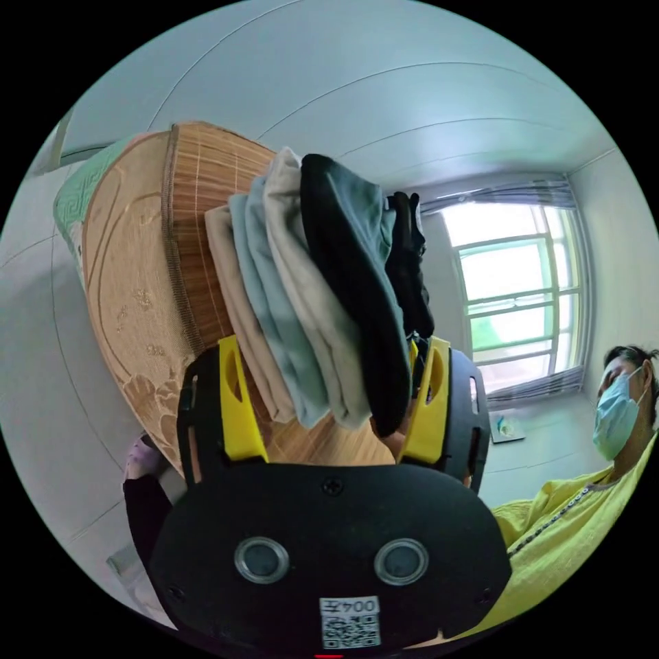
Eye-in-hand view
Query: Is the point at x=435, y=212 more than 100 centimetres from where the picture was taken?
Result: Yes.
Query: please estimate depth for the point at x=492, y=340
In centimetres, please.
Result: 225.5 centimetres.
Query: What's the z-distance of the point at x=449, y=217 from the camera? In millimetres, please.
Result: 2041 millimetres.
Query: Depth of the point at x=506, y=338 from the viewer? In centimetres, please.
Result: 214.5 centimetres.
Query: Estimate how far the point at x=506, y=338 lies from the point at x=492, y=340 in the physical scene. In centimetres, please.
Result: 23.1 centimetres.
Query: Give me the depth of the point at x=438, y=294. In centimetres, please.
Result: 239.5 centimetres.
